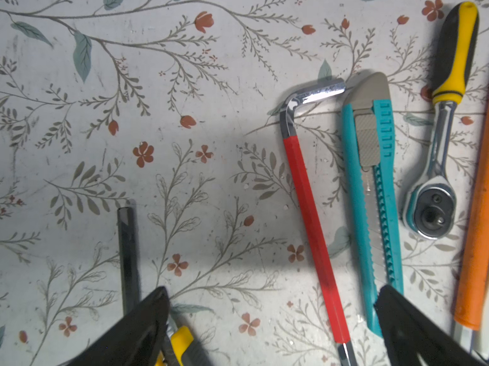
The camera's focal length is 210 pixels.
Would pulling the orange-sleeved hex key at (471, 287) to the right bring it closer to the centre of the photo? No
If this image loads line by line from the top down, which of the orange-sleeved hex key at (471, 287) or the ratchet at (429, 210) appears on screen first? The ratchet
Tapping the ratchet on its left edge sends it which way, toward the centre or away from the centre of the image? Away from the centre
